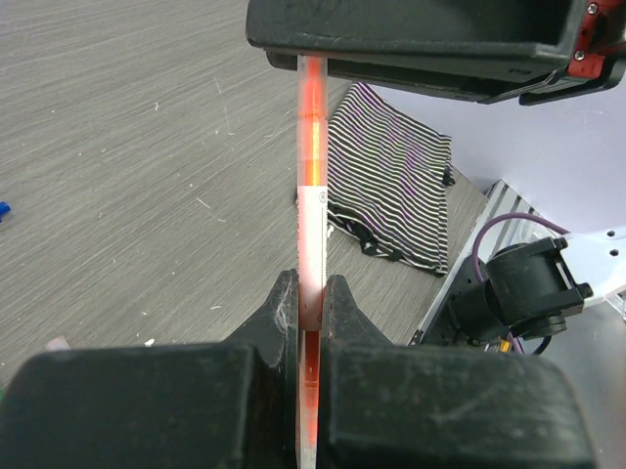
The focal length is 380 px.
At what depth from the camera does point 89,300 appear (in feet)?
1.03

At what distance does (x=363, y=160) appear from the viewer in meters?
0.53

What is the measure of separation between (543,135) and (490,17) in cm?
60.2

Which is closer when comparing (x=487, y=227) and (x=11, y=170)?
(x=11, y=170)

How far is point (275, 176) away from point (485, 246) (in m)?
0.33

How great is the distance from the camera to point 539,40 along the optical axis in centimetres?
8.7

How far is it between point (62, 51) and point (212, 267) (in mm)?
302

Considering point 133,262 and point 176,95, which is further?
point 176,95

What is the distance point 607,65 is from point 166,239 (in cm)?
35.0

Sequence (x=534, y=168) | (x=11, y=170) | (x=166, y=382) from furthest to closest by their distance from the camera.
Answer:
1. (x=534, y=168)
2. (x=11, y=170)
3. (x=166, y=382)

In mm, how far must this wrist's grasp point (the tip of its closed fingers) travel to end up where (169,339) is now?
224

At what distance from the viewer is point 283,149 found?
0.49m

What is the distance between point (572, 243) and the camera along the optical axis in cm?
34.6

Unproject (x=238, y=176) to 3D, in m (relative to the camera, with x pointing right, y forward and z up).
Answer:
(-0.086, 0.438, 0.068)

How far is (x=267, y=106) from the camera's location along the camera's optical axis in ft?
1.69

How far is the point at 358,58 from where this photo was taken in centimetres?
10.4

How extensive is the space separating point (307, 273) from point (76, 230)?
0.973 feet

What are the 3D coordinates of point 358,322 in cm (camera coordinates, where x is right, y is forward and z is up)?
(1.1, 9.5, -2.2)

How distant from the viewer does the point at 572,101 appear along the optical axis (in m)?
0.54

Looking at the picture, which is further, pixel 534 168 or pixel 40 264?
pixel 534 168

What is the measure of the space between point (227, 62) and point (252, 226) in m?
0.26

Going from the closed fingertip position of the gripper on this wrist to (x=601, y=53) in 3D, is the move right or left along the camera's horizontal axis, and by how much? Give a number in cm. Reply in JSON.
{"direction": "right", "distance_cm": 7.0}

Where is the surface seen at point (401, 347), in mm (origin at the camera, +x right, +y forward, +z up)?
(8, 35, -10)

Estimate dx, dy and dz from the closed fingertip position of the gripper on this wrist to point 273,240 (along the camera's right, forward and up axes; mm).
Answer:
(-41, 266, 12)

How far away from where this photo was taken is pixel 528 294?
1.155 feet

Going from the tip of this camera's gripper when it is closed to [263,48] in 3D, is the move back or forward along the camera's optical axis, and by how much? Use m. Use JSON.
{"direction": "back", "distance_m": 0.042}

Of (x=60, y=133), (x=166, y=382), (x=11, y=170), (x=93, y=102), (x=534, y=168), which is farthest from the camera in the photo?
(x=534, y=168)
